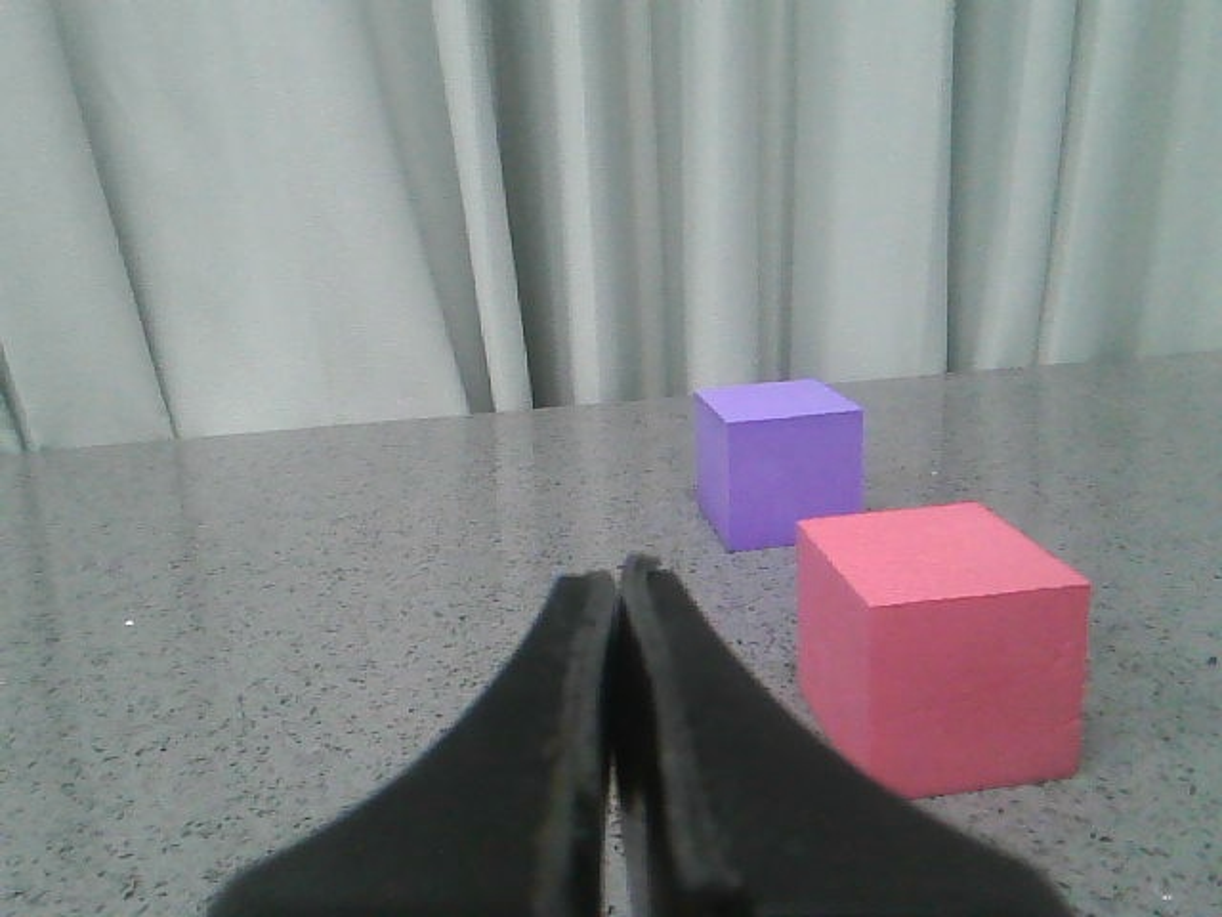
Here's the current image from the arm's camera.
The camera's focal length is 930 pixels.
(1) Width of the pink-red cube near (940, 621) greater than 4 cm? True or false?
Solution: True.
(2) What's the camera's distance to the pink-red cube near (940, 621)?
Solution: About 23.9 cm.
